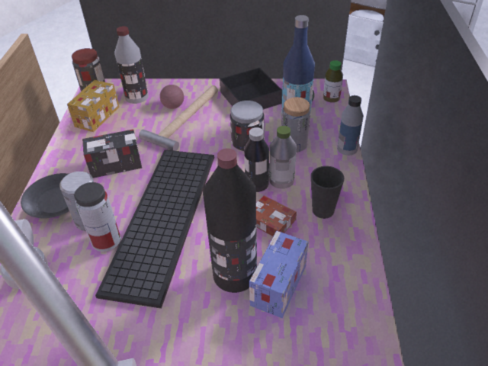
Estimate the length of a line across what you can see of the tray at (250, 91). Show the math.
Physical span ≈ 14.8 cm
Edges: (226, 98), (276, 84)
Apparent span = √((276 − 226)² + (98 − 84)²) = 52 px
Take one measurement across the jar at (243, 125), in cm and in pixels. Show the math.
Physical span ≈ 8.0 cm
Edges: (230, 125), (263, 125)
Apparent span = 263 − 230 = 33 px
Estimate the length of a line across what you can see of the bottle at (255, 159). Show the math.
Physical span ≈ 5.2 cm
Edges: (245, 159), (268, 159)
Apparent span = 268 − 245 = 23 px
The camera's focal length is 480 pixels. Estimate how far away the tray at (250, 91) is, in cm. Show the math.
Distance = focal length × physical span ÷ apparent span = 480 × 14.8 ÷ 52 = 136.6 cm
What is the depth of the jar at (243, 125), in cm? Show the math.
Distance = focal length × physical span ÷ apparent span = 480 × 8.0 ÷ 33 = 116.4 cm
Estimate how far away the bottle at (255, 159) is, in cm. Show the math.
Distance = focal length × physical span ÷ apparent span = 480 × 5.2 ÷ 23 = 108.5 cm
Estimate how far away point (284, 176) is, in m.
1.097
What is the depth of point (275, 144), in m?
1.055
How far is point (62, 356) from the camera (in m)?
0.841
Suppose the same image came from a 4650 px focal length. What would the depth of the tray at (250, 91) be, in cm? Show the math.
Distance = focal length × physical span ÷ apparent span = 4650 × 14.8 ÷ 52 = 1323.5 cm
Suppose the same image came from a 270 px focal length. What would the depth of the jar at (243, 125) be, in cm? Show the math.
Distance = focal length × physical span ÷ apparent span = 270 × 8.0 ÷ 33 = 65.5 cm
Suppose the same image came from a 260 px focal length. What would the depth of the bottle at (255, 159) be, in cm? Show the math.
Distance = focal length × physical span ÷ apparent span = 260 × 5.2 ÷ 23 = 58.8 cm
